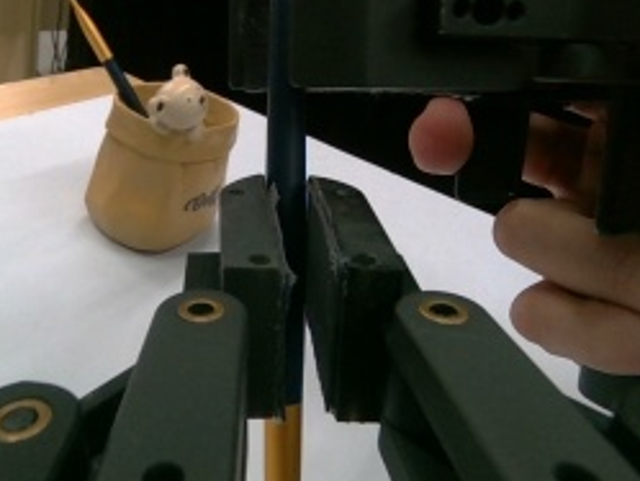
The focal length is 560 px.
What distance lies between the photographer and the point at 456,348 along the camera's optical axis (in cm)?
7.0

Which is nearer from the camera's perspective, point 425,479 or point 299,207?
point 425,479

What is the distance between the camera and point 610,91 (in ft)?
0.39

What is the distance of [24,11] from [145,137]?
1711 mm

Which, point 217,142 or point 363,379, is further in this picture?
point 217,142

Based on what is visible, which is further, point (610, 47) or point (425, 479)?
point (610, 47)

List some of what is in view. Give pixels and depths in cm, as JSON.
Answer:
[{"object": "dark-blue brush", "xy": [284, 68], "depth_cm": 10.1}, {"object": "small figurine", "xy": [181, 104], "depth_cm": 26.6}]

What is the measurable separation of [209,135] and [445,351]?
246 millimetres

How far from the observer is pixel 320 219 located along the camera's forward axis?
9.5 cm

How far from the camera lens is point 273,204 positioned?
3.93 inches

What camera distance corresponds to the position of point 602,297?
15.2cm

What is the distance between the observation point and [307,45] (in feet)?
0.35

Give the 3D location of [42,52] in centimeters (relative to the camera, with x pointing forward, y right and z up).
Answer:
(172.8, -92.8, 63.0)

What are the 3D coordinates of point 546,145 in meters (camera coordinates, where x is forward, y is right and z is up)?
(0.168, 0.063, 0.027)

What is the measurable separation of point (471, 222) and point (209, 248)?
0.767ft

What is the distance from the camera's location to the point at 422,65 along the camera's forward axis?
10.4 centimetres

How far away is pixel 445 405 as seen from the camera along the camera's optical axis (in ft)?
0.21

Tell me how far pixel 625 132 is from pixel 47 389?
0.384 ft
